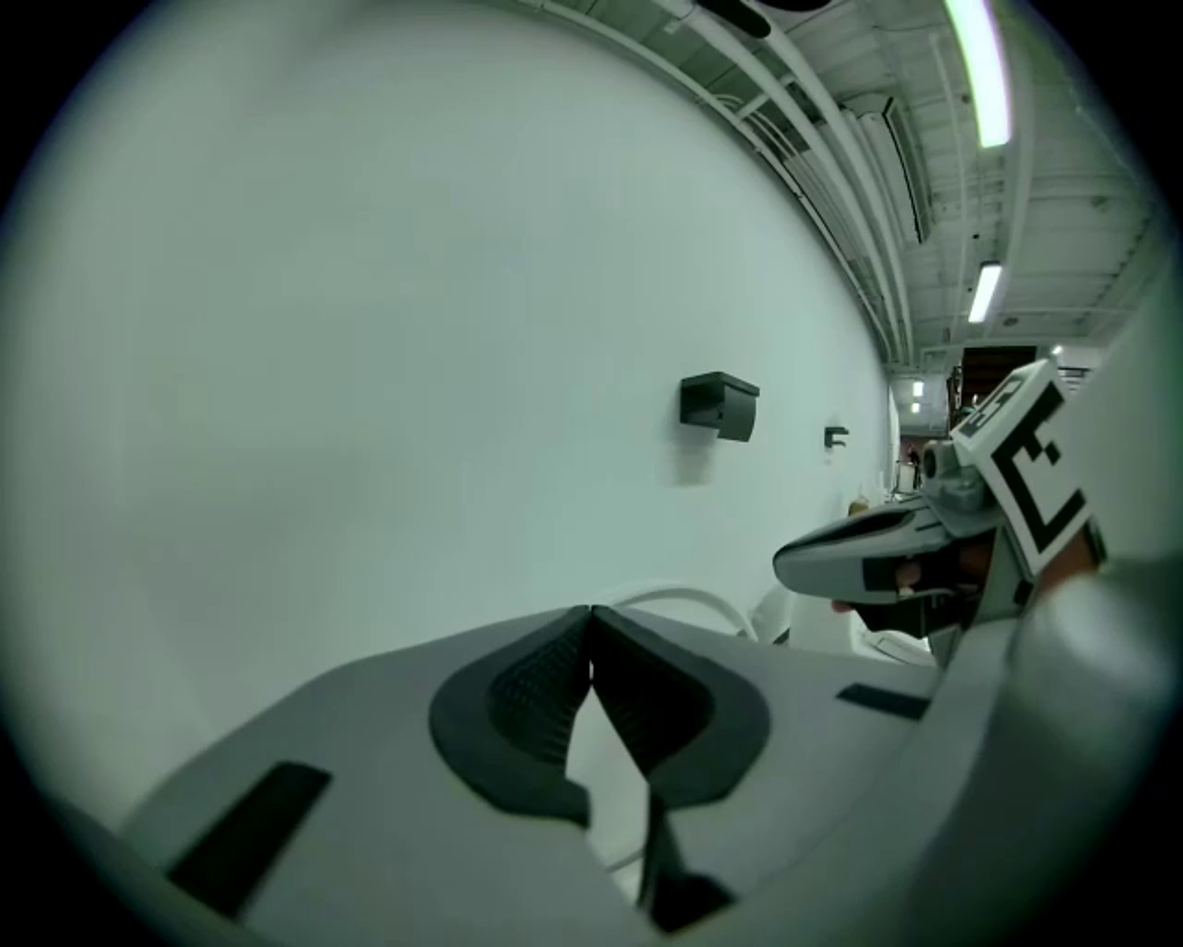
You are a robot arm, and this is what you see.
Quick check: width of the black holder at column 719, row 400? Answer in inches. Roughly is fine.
4 in.
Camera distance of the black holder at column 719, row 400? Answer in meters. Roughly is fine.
0.52 m.
